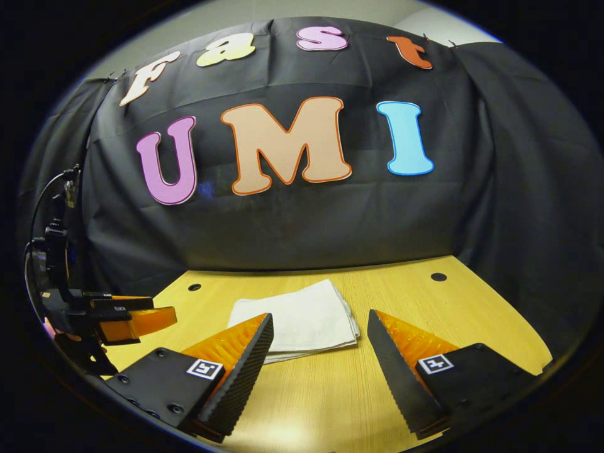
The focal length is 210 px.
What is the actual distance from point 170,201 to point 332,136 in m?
0.600

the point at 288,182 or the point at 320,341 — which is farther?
the point at 288,182

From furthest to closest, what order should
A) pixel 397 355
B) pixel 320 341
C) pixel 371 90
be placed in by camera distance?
1. pixel 371 90
2. pixel 320 341
3. pixel 397 355

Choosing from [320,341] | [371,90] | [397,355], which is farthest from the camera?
[371,90]

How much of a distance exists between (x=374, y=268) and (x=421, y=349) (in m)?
0.623

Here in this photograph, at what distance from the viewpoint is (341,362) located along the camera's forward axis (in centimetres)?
30.8

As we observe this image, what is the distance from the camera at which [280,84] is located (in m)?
0.486

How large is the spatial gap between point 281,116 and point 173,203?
1.613 feet

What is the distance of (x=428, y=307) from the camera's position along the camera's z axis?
1.344 feet

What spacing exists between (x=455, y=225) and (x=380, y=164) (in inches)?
15.02

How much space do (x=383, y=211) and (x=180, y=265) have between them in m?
0.882

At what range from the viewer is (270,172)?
58.4 centimetres

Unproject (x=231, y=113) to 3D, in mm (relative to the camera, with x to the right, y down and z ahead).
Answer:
(-231, -404, 518)

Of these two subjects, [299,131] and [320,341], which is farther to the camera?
[299,131]

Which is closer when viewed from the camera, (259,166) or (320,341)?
(320,341)

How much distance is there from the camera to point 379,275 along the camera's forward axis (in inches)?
24.10

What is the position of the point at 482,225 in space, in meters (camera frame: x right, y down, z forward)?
(0.695, -0.010, 0.546)

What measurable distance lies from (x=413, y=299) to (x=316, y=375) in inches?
13.72

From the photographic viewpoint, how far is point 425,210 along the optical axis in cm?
57.9

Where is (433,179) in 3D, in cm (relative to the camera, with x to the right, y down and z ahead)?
(42.7, -17.9, 54.2)

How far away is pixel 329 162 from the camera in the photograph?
56.9cm

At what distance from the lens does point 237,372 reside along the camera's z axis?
0.069 meters

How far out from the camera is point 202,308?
548 millimetres
